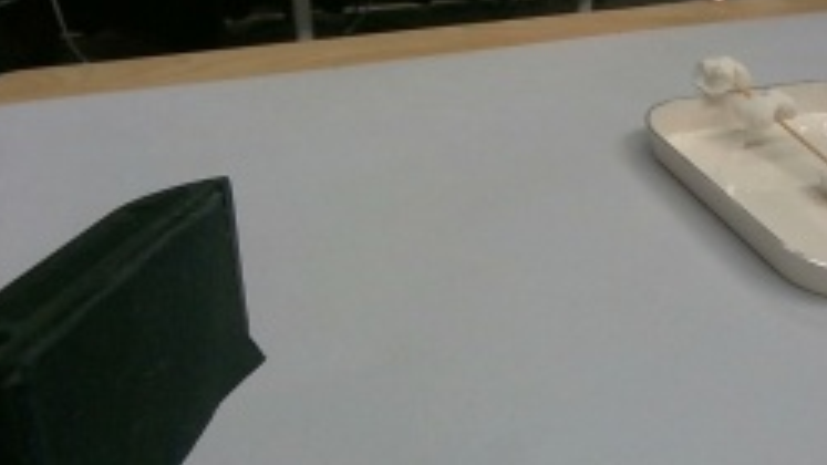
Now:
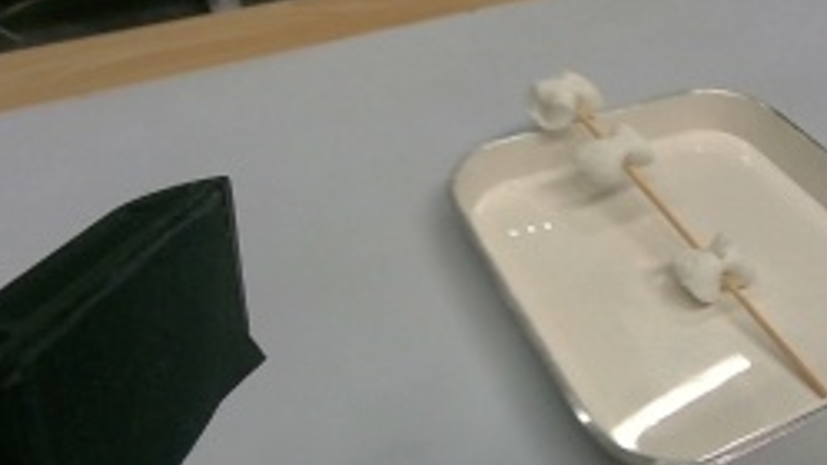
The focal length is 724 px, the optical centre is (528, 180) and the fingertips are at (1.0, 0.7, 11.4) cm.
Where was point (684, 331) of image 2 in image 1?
out of view
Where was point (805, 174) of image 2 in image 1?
out of view
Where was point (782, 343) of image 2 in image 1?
out of view
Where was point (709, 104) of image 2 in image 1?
[824, 93]
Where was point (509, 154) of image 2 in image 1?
[685, 109]
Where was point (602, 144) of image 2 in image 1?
[759, 100]
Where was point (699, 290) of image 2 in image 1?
out of view
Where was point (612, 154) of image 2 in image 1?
[768, 106]
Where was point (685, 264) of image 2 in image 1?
out of view
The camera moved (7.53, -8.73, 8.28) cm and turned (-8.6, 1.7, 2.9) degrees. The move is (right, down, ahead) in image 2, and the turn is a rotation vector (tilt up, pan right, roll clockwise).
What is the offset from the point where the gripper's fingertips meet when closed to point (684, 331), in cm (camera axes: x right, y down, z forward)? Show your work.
In image 1: out of view, so can't triangulate
Depth by eye ≈ 24.3 cm
Right of the camera = (x - centre x) · depth / focal length = (684 - 528) · 24.3 / 724 = 5.2 cm
Down from the camera = (y - centre y) · depth / focal length = (331 - 180) · 24.3 / 724 = 5.1 cm
Offset = (right, down, depth) - fingertips = (5.2, 5.1, 24.3) - (1.0, 0.7, 11.4) = (4.2, 4.4, 12.9) cm
Would closing now pinch that exact spot? no
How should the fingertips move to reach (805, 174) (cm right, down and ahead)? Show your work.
In image 1: out of view, so can't triangulate
Depth by eye ≈ 29.8 cm
Right of the camera = (x - centre x) · depth / focal length = (805 - 528) · 29.8 / 724 = 11.4 cm
Down from the camera = (y - centre y) · depth / focal length = (174 - 180) · 29.8 / 724 = -0.2 cm
Offset = (right, down, depth) - fingertips = (11.4, -0.2, 29.8) - (1.0, 0.7, 11.4) = (10.4, -0.9, 18.4) cm
Would closing now pinch that exact spot? no
